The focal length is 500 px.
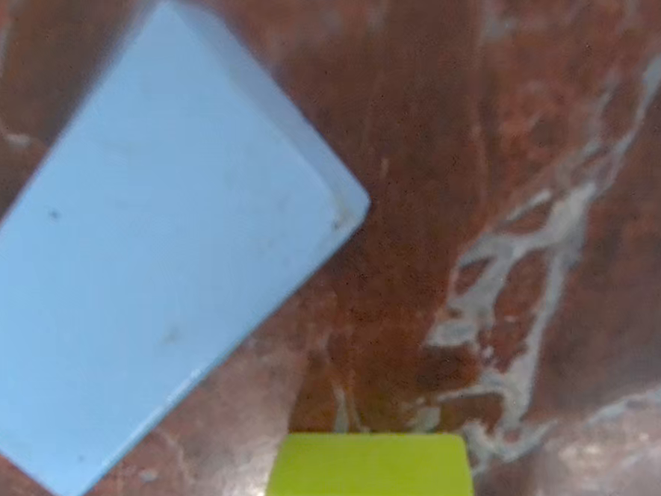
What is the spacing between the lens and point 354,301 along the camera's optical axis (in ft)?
0.248

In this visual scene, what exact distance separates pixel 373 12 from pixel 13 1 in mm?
46

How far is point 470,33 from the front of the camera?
0.064 metres

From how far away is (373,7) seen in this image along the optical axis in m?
0.065

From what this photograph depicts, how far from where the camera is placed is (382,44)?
66 mm

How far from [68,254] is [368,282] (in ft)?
0.127

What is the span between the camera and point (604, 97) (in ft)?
0.208

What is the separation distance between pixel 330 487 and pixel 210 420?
26mm

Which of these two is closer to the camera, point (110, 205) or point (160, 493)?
point (110, 205)

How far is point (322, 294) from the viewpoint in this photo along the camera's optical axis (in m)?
0.076

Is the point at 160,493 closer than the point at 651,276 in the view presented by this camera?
No

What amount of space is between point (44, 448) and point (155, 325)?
27mm

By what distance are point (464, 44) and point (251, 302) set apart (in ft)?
0.129

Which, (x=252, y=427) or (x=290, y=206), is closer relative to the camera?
(x=290, y=206)

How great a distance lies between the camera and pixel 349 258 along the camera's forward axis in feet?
0.243

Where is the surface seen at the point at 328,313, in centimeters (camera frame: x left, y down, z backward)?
(0.0, 1.0, -7.7)

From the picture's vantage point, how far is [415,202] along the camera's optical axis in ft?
0.231

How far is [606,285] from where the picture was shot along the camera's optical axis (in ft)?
0.226

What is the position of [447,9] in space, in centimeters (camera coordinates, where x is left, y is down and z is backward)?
(-1.4, -2.6, -6.4)

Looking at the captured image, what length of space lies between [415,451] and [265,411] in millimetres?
26

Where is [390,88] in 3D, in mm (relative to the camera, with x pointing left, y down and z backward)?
(-8, -18, -67)
